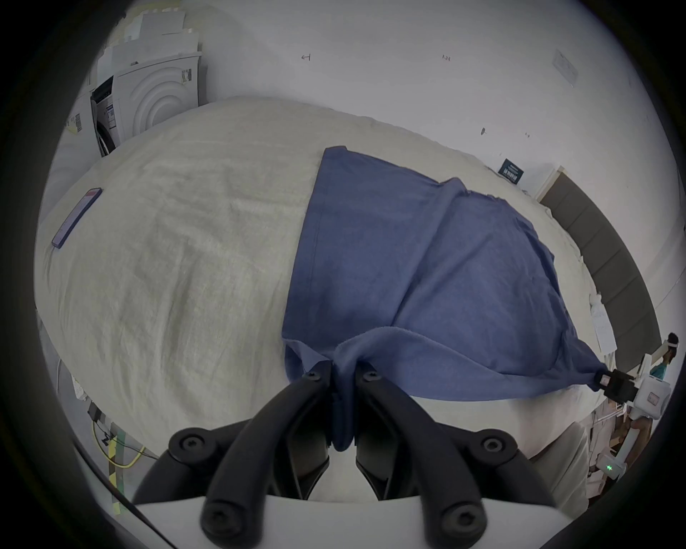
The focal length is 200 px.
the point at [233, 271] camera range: 7in.
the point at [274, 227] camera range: 9in.
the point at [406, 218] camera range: 11in.
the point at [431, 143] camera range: 28in.
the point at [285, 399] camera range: 3in.
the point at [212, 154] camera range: 12in.
